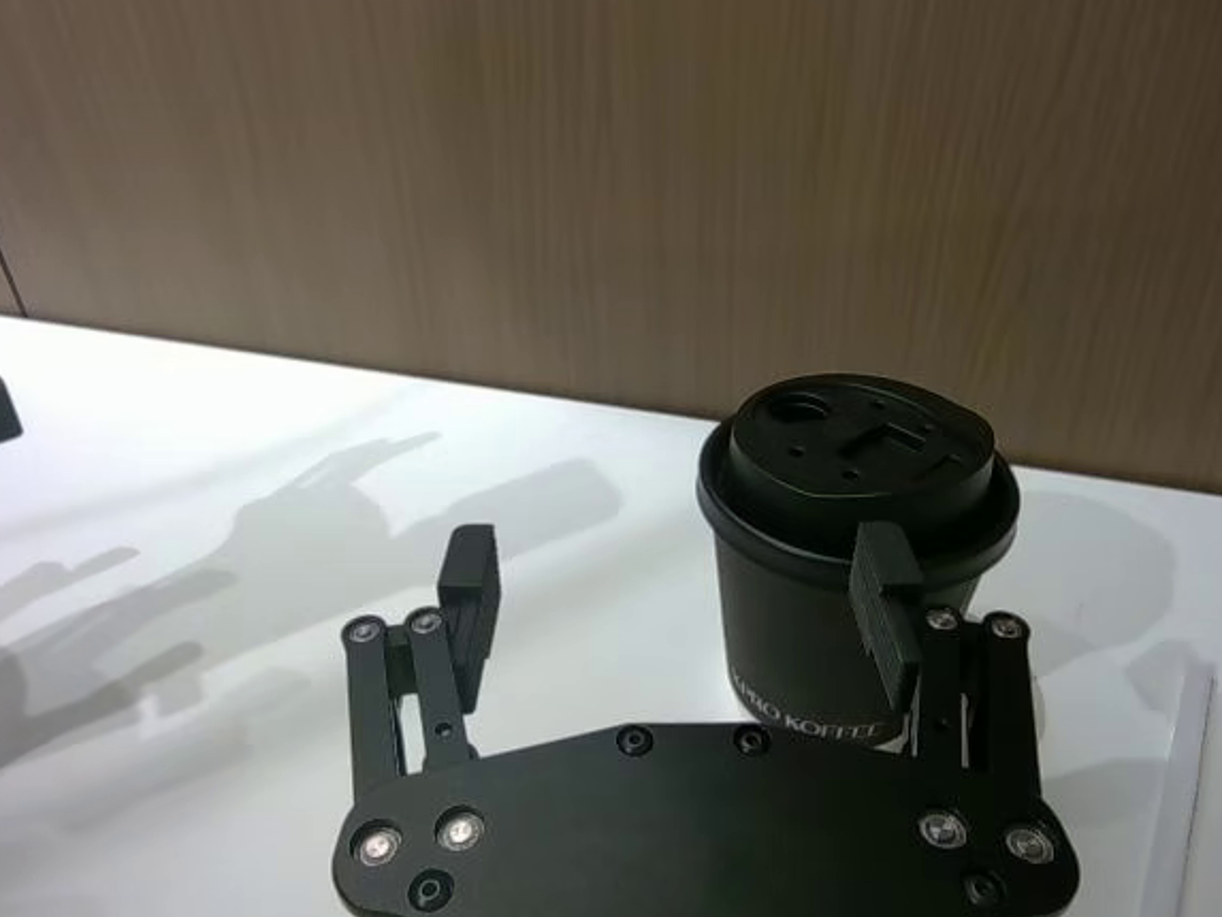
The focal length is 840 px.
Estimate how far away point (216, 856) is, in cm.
25.3
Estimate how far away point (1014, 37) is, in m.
0.324
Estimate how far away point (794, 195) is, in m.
0.379
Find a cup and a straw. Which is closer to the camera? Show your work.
Cup: pixel (802, 587), depth ≈ 21.7 cm
Straw: pixel (1191, 773), depth ≈ 26.4 cm
Comparison: 21.7 < 26.4
Closer: cup
